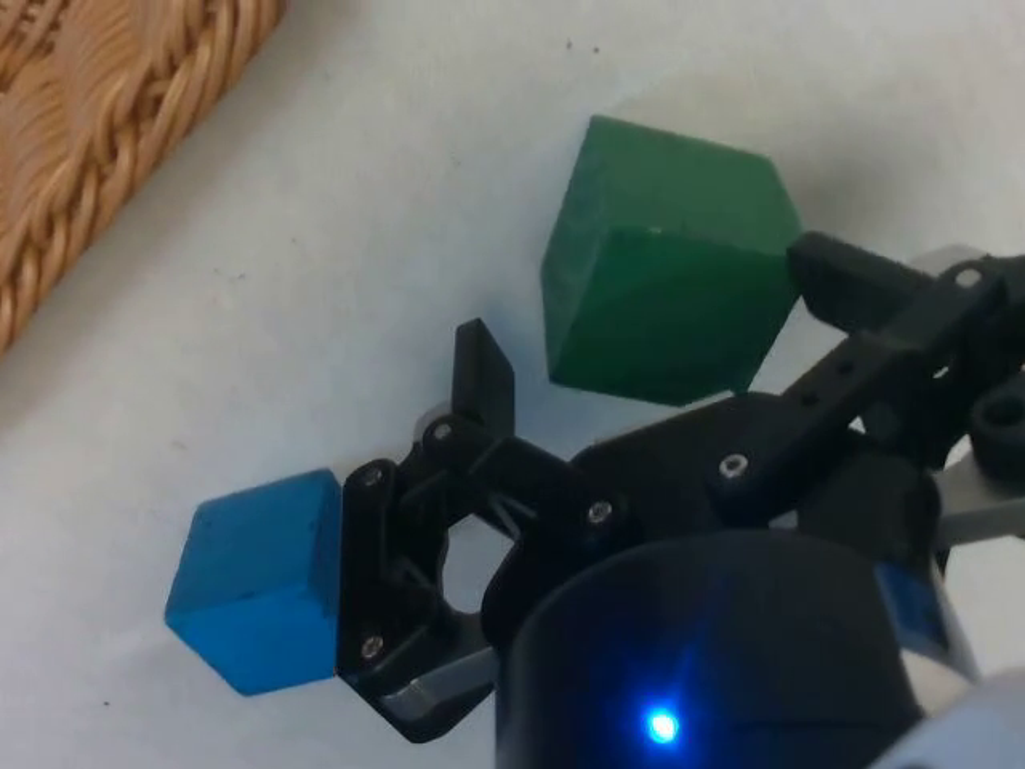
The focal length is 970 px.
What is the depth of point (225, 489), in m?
0.337
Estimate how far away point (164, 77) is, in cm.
17.1
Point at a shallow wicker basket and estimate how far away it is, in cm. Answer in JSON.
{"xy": [108, 80], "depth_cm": 17.9}
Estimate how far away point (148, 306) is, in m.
0.284
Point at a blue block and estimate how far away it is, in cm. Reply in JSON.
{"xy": [253, 591], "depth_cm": 30.0}
